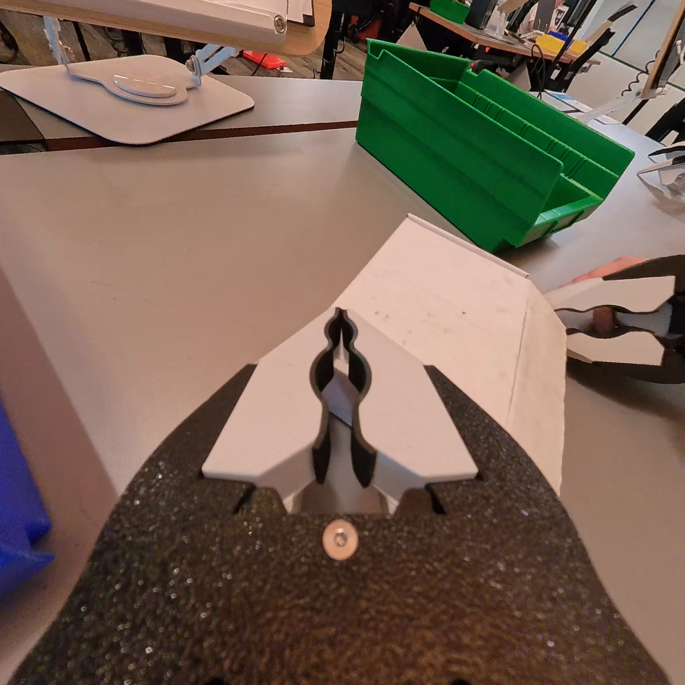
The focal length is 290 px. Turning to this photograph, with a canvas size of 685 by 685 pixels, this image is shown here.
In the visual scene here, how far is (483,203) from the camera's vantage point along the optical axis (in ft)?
1.007

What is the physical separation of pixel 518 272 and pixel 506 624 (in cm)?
22.0

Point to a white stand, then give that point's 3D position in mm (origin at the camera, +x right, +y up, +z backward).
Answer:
(130, 96), at (-231, 268, -313)

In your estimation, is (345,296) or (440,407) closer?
(440,407)

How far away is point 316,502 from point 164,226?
0.765 feet

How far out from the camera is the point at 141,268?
203mm

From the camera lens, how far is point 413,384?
0.292 feet

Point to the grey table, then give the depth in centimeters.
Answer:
(147, 241), 21.8 centimeters

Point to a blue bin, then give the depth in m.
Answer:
[18,500], 0.103 m

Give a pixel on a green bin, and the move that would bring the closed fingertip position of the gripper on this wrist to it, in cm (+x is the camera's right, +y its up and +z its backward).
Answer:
(464, 147), offset (12.6, 18.7, -14.5)

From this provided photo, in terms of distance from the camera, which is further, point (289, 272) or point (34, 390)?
point (289, 272)

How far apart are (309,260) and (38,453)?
20.3 cm

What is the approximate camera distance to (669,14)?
4.438m

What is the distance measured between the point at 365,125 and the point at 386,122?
4.3cm

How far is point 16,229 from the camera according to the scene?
0.195 metres

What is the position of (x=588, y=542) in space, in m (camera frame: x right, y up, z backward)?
(0.145, -0.118, -0.170)

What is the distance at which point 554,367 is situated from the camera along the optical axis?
18.1cm

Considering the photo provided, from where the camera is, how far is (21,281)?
0.175 meters

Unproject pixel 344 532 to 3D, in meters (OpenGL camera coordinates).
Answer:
(0.000, -0.034, -0.052)

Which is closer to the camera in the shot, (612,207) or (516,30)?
(612,207)

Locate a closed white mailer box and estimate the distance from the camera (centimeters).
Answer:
[426,315], 16.7 centimeters

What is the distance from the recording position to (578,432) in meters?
0.215
